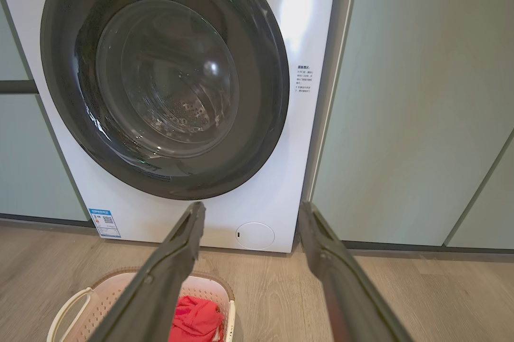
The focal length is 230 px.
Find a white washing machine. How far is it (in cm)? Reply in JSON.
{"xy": [177, 80], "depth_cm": 48.7}
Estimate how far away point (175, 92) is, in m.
0.502
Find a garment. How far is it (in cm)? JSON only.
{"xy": [198, 318], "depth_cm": 46.6}
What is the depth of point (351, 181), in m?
0.581
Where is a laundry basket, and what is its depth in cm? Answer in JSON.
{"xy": [84, 310], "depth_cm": 42.5}
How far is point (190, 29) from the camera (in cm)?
43.0
